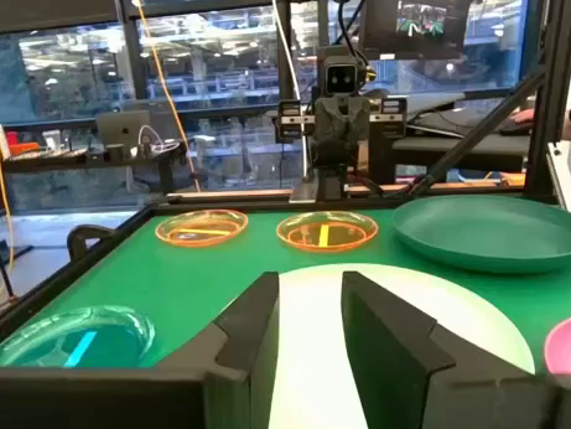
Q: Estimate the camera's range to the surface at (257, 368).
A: 63 mm
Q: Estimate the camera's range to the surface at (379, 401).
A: 78 mm
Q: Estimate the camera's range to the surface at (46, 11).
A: 2930 mm
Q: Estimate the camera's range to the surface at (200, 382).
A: 34 mm
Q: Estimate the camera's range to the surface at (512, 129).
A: 966 mm
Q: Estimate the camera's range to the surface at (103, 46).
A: 3095 mm
